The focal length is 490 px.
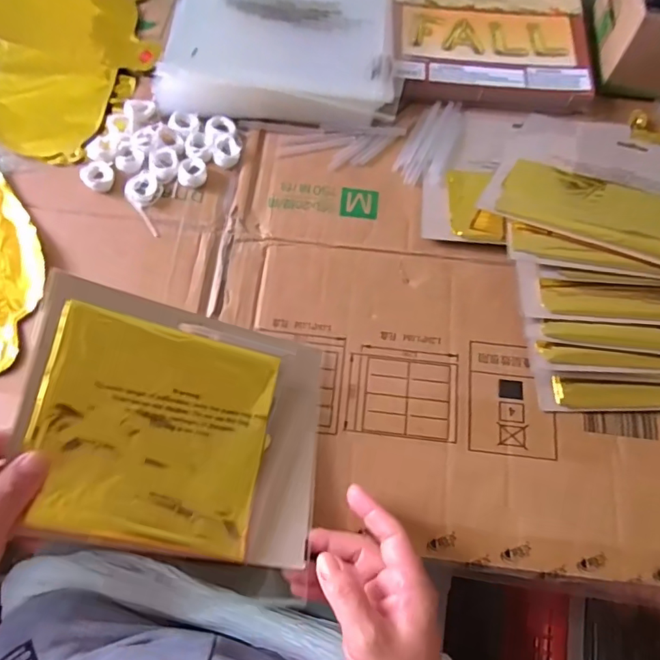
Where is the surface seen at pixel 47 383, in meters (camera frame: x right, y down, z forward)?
(-0.175, 0.034, 0.290)

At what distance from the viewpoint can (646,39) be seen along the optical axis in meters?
0.51

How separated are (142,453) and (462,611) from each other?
0.68 metres

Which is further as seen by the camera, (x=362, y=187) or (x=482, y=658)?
(x=482, y=658)

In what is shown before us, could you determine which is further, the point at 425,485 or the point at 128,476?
the point at 425,485

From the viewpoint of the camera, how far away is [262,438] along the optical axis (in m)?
0.33

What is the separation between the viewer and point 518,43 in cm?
55.9

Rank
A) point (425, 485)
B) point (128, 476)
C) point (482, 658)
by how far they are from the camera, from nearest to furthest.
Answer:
point (128, 476)
point (425, 485)
point (482, 658)

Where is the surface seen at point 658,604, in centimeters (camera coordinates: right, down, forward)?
(37.6, 31.8, 55.7)

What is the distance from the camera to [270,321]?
40.4cm

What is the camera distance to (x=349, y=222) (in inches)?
18.00

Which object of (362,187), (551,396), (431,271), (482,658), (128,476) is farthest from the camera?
(482,658)

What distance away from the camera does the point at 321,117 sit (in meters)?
0.51

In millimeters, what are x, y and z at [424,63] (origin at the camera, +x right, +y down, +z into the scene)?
(88, -252, 529)

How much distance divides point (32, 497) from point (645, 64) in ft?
2.06

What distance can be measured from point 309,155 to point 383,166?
0.07m

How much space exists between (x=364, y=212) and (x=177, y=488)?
0.951 ft

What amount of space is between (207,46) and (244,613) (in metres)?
0.56

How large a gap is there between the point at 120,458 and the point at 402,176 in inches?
13.76

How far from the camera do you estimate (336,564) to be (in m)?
0.29

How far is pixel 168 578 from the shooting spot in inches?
18.87

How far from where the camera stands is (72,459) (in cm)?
28.0

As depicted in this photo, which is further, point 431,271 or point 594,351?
point 431,271
